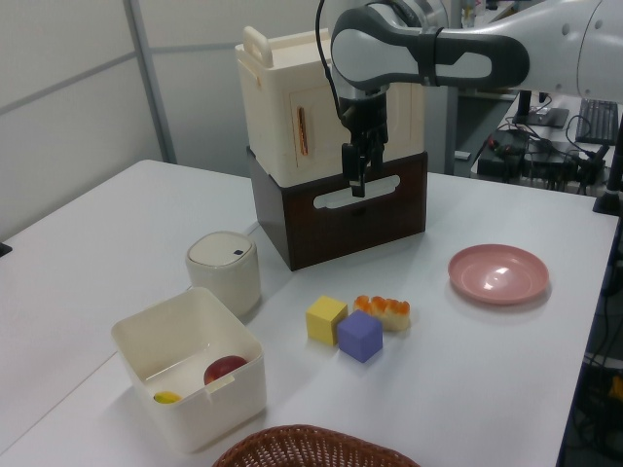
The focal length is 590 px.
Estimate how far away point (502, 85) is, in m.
0.678
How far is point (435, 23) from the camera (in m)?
0.797
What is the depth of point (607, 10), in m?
0.619
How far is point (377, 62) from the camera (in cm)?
73.8
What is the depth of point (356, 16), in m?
0.740
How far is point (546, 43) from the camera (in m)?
0.644
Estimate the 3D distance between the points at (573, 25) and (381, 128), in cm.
43.1
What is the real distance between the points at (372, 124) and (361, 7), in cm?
17.9
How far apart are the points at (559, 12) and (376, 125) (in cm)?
34.3
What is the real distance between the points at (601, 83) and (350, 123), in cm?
39.3
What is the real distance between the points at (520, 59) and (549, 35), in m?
0.038
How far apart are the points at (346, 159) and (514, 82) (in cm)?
32.3
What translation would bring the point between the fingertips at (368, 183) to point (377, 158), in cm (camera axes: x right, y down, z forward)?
1.7, -4.6, 1.6
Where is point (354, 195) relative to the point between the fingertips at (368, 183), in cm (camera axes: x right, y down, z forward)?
-2.7, 2.3, -4.3
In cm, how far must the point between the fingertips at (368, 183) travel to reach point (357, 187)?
6.1
